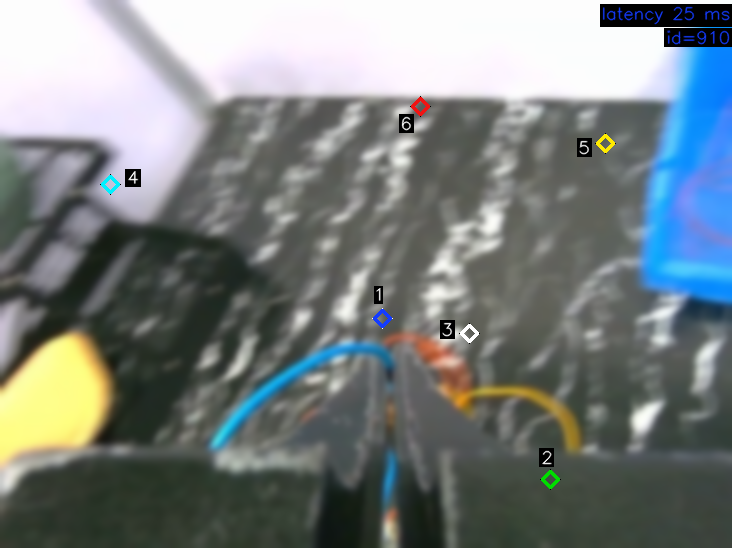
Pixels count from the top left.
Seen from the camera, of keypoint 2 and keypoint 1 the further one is keypoint 1.
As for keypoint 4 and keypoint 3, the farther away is keypoint 4.
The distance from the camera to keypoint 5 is 23.5 in.
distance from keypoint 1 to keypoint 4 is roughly 19.6 in
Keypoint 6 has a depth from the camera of 29.4 in.
